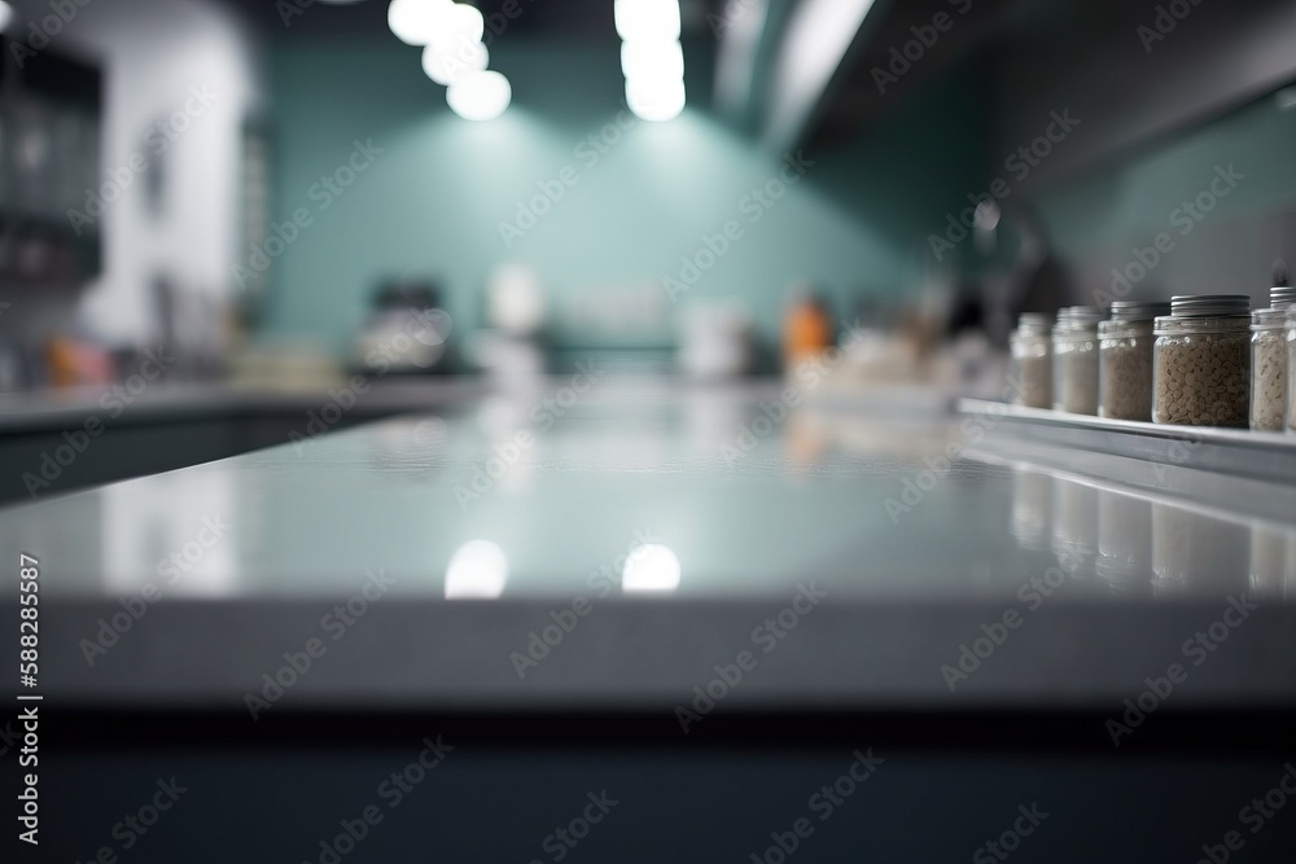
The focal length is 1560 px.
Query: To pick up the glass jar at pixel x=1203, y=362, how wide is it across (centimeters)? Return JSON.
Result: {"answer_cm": 7.3}
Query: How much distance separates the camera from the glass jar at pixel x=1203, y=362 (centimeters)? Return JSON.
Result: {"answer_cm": 117.8}
